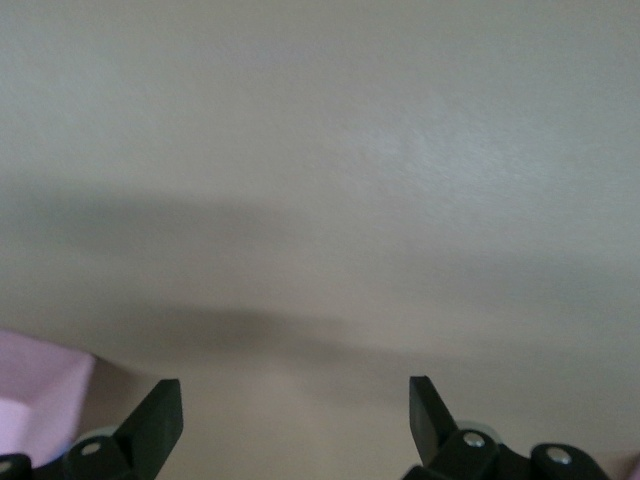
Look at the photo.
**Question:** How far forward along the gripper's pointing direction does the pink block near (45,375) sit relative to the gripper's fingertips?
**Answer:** Around 46 mm.

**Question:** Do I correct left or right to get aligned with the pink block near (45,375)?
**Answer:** Left.

